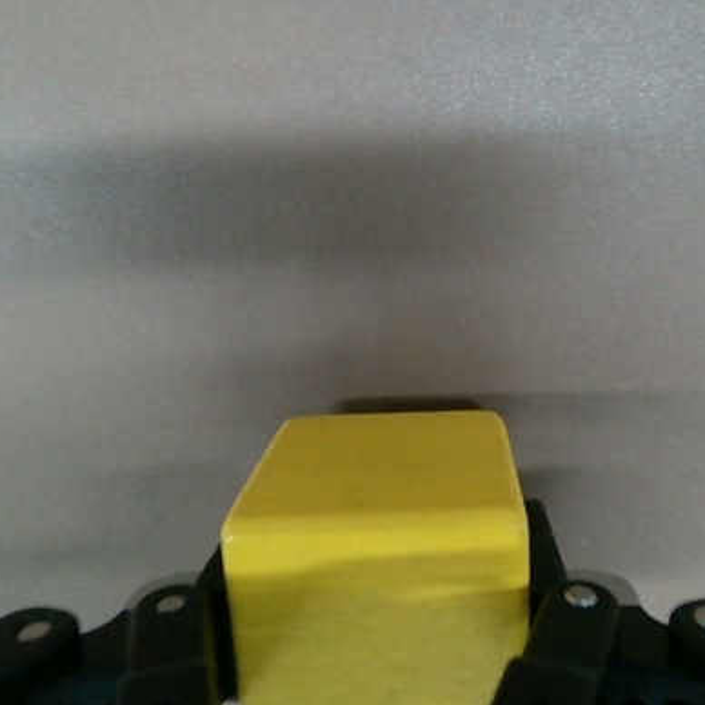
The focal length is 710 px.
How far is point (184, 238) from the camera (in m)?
0.16
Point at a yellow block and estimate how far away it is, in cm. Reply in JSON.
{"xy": [377, 529], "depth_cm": 11.4}
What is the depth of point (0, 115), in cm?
15.8
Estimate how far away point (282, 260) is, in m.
0.16
